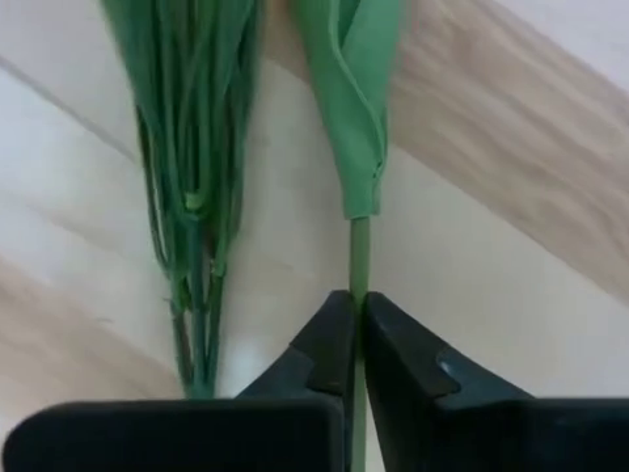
1. What depth does the camera see the surface at [254, 118] at? Tell me briefly.
11.8 cm from the camera.
2. How much distance separates the camera from the green leaf at [361, 105]? Tell me briefly.
10.7 cm from the camera.
3. Tell me the distance from the viewpoint to the surface at [574, 361]. Tell me briefly.
11.7 cm from the camera.
4. Estimate how far from the lens the surface at [480, 278] is. Tell me briefly.
11.7 cm.
5. Camera distance of the surface at [202, 395]? Tell me briefly.
11.8 cm or so.
6. For the log: distance between the surface at [480, 278] and the green leaf at [361, 105]? Tell me briefly.
Around 5.7 cm.
7. Q: distance between the surface at [202, 395] and the surface at [595, 228]? Tell me briefly.
Approximately 11.8 cm.
